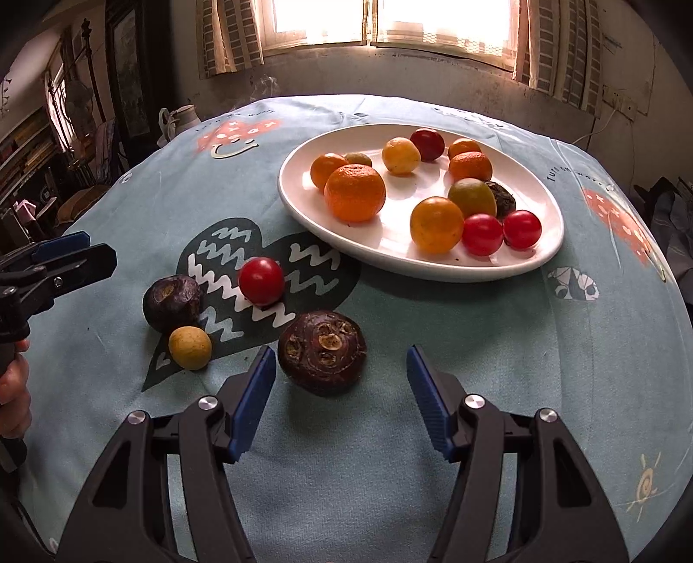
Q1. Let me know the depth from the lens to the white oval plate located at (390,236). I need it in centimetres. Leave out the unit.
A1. 18.9

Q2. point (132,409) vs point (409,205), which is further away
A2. point (409,205)

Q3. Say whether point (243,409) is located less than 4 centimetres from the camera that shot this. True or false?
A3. false

